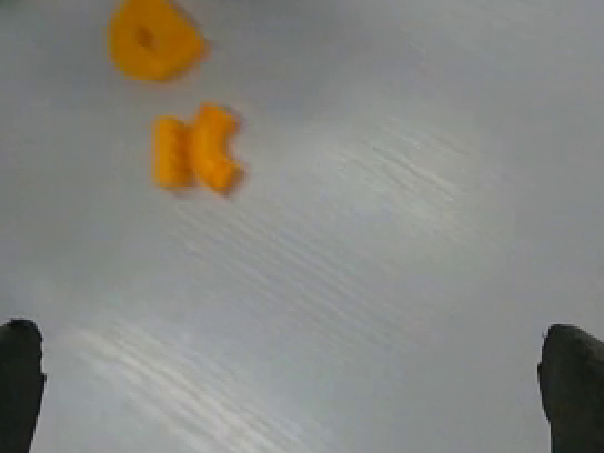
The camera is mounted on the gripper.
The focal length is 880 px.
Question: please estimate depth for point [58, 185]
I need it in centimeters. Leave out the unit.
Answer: 43.9

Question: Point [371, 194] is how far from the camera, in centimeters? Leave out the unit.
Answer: 38.4

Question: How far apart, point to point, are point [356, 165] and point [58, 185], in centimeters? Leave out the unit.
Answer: 15.4

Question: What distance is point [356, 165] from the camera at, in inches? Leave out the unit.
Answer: 15.3

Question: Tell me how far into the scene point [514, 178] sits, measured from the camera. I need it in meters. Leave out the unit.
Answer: 0.364

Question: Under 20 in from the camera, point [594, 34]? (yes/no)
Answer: yes

